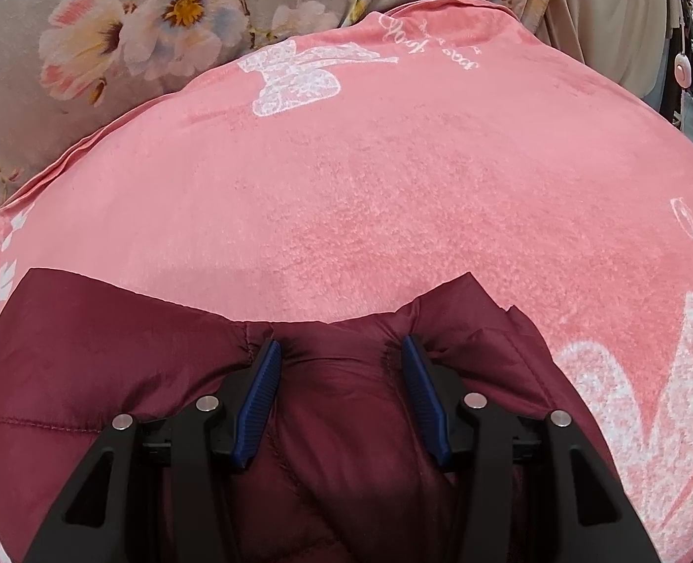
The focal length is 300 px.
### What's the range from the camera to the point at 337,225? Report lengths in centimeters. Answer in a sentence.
Along the camera's viewing axis, the point at 337,225 is 18.5 cm out.

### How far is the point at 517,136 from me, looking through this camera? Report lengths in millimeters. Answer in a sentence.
The point at 517,136 is at a depth of 212 mm.

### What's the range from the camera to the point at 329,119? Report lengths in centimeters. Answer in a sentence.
The point at 329,119 is at a depth of 26.4 cm.

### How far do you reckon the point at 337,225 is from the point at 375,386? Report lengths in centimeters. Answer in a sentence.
The direct distance between the point at 337,225 and the point at 375,386 works out to 10.4 cm.

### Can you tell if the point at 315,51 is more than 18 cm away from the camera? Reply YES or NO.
YES

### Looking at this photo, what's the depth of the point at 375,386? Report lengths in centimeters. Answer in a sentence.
The point at 375,386 is at a depth of 11.8 cm.

